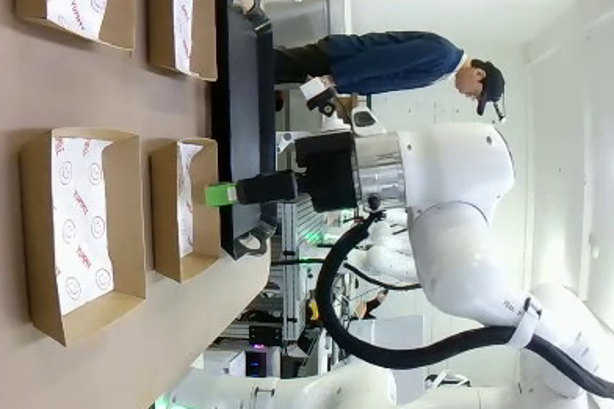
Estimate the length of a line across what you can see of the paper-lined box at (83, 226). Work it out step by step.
Real size ~ 15.7 cm
Edge pixels: (79, 127), (88, 333)
Apparent size = sqrt((88 - 79)**2 + (333 - 127)**2) = 206 px
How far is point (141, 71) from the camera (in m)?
0.557
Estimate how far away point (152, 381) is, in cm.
58.4
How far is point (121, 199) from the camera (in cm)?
47.1
